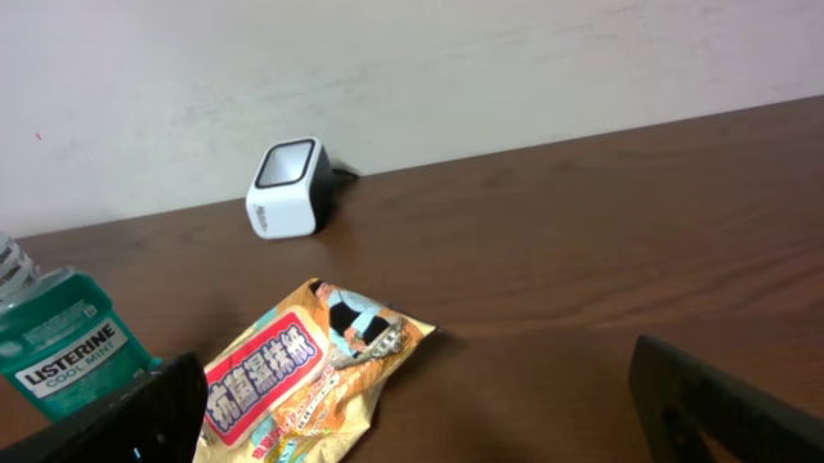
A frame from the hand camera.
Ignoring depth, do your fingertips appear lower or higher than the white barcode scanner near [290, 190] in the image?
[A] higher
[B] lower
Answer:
B
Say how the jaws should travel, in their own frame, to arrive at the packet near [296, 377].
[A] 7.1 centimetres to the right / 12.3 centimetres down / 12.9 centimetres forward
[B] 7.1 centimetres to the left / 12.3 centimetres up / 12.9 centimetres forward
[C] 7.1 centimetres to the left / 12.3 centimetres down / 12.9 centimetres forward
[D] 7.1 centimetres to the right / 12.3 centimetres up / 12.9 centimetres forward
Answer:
C
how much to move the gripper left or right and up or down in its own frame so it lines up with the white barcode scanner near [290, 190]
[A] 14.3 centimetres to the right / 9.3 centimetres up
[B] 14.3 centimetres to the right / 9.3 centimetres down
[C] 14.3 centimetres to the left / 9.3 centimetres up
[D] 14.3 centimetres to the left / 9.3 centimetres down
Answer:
D
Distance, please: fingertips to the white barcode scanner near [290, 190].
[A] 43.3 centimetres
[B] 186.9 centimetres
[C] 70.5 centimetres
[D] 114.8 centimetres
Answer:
A
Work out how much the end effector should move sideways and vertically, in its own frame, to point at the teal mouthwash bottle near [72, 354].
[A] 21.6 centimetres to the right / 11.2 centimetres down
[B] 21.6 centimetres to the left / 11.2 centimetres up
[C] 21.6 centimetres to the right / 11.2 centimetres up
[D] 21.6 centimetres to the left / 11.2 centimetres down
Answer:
D
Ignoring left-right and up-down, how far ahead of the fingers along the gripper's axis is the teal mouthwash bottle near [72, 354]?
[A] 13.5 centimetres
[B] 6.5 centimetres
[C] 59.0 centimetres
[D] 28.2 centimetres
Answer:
A
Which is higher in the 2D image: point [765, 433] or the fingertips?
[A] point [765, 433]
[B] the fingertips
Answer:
B
